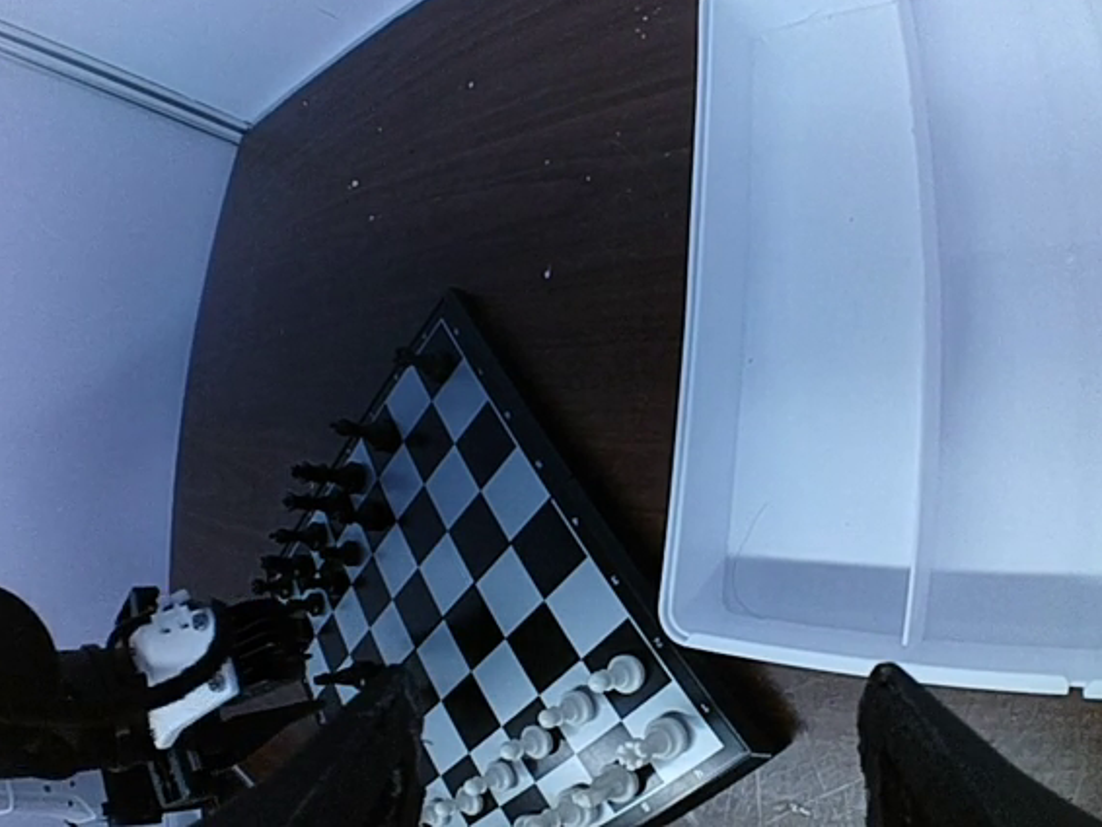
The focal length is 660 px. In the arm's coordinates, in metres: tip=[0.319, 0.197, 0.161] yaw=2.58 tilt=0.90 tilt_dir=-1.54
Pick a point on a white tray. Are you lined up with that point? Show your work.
White tray: at (960, 462)
Spot straight below the gripper: (886, 609)
Offset right in the image ~ 0.030 m
Offset up in the image ~ 0.047 m
Image right, in the arm's axes = (cos(yaw), sin(yaw)) = (cos(2.58), sin(2.58)) = (-0.846, 0.533)
Image up, in the arm's axes = (-sin(yaw), cos(yaw)) = (-0.533, -0.846)
Move = offset right * image right + offset up * image up = 0.030 * (-0.846, 0.533) + 0.047 * (-0.533, -0.846) = (-0.050, -0.024) m
New position = tip + move = (0.319, 0.197) + (-0.050, -0.024) = (0.269, 0.173) m
Length of the move = sqrt((-0.050)**2 + (-0.024)**2) = 0.055 m
Lined up (within 0.02 m)? 0.055 >= 0.02, so no
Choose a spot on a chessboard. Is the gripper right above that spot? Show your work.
Chessboard: at (485, 575)
Spot straight below the gripper: (886, 609)
Offset right in the image ~ -0.180 m
Offset up in the image ~ 0.014 m
Image right, in the arm's axes = (cos(yaw), sin(yaw)) = (cos(2.58), sin(2.58)) = (-0.846, 0.533)
Image up, in the arm's axes = (-sin(yaw), cos(yaw)) = (-0.533, -0.846)
Move = offset right * image right + offset up * image up = -0.180 * (-0.846, 0.533) + 0.014 * (-0.533, -0.846) = (0.145, -0.108) m
New position = tip + move = (0.319, 0.197) + (0.145, -0.108) = (0.464, 0.089) m
Length of the move = sqrt(0.145**2 + (-0.108)**2) = 0.181 m
Lined up (within 0.02 m)? 0.181 >= 0.02, so no
